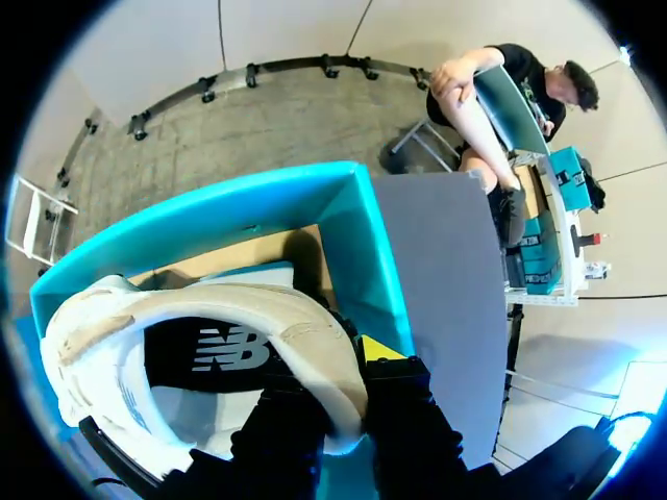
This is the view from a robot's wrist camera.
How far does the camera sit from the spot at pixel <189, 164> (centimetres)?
84.4 centimetres

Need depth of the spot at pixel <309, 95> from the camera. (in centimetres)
106.7 centimetres

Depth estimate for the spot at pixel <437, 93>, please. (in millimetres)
485 millimetres

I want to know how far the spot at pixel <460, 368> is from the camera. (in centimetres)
30.3 centimetres

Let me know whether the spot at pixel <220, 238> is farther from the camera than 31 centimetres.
no

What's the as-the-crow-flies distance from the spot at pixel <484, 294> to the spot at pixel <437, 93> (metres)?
0.581 metres

